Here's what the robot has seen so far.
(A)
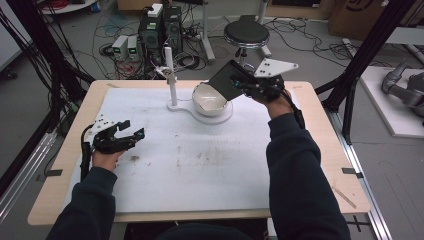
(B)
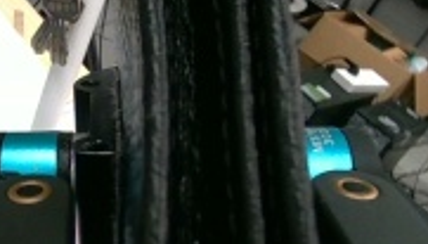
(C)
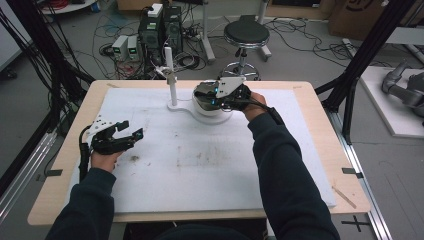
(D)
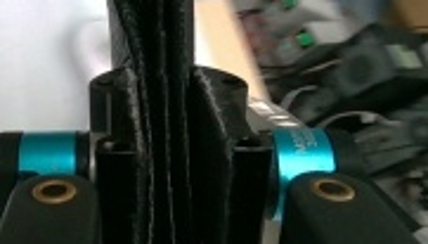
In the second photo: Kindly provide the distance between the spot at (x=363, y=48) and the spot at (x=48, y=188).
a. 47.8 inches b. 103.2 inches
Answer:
b.
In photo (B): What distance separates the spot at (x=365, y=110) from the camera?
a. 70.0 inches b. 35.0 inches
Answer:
a.
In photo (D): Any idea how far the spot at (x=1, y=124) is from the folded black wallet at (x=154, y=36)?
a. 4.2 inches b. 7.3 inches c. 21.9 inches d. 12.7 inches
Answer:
b.
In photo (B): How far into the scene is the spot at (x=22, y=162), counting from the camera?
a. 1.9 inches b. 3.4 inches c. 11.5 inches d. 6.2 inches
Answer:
b.
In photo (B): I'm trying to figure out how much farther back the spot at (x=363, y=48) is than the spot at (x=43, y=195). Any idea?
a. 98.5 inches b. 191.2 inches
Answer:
a.
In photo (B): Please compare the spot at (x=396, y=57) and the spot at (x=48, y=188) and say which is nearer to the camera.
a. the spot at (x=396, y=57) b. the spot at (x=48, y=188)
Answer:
b.
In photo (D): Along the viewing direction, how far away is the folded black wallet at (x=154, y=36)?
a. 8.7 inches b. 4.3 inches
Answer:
b.
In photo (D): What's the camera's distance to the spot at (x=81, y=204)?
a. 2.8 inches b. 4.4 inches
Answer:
a.
